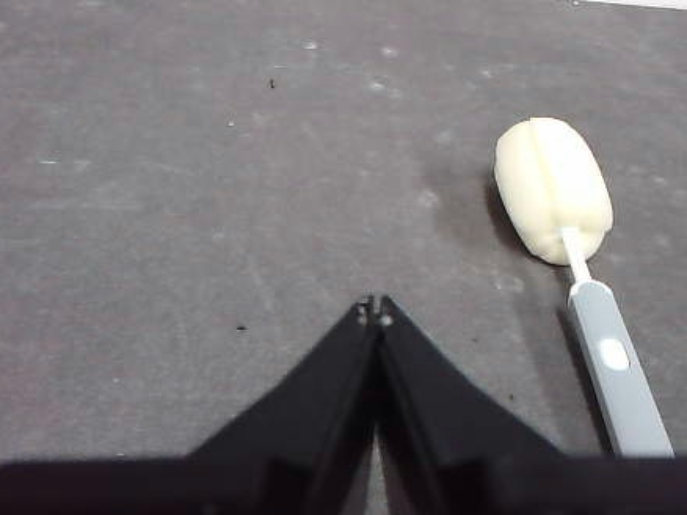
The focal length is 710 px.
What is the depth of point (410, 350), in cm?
10.7
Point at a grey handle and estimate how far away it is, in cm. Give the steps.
Location: (629, 407)
Edge pixels: (593, 381), (639, 364)
Apparent size = sqrt((639 - 593)**2 + (381 - 364)**2) = 49 px
Physical size ~ 1.9 cm
Distance = focal length * physical size / apparent size = 710 * 1.9 / 49 = 27.5 cm
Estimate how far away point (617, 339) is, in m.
0.286
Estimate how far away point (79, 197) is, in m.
0.356
